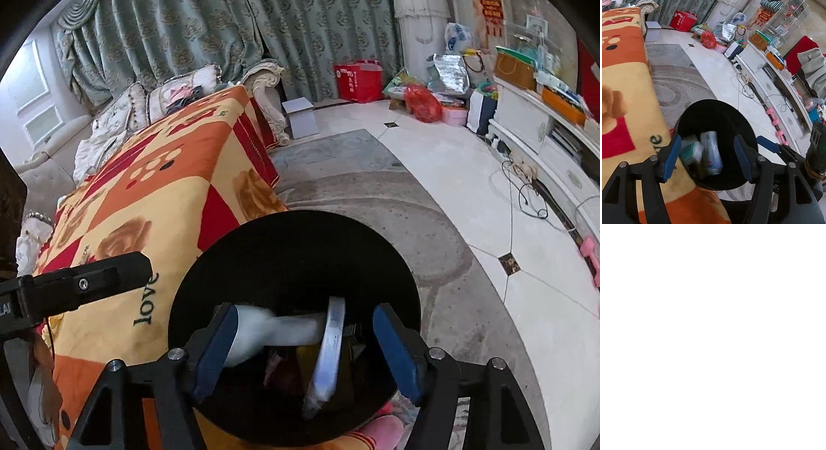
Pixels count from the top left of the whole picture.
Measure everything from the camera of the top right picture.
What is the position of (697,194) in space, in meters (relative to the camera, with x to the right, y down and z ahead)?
(-0.021, 0.122, 0.129)

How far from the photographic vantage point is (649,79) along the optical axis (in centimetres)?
19.0

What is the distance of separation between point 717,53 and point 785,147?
1.705m

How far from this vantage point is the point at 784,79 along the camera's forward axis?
1129 mm

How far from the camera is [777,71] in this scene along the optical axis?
46.12 inches

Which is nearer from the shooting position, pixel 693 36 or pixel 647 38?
pixel 647 38

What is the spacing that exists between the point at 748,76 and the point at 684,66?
36.69 inches

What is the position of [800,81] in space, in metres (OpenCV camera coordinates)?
(1.271, -0.438, 1.219)

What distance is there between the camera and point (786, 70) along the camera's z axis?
44.38 inches

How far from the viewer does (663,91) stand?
29.99 inches

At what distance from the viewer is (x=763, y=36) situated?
47.00 inches

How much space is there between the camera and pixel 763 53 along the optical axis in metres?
1.238

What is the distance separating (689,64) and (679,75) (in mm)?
234

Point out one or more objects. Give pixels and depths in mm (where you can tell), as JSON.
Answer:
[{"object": "blurred white medicine box", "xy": [696, 152]}, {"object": "round black trash bin", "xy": [714, 103], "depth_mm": 260}, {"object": "white cabinet", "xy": [772, 79], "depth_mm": 1324}]

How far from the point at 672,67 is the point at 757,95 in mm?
1143

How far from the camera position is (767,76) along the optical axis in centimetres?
133.0

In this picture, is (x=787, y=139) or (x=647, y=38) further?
(x=787, y=139)
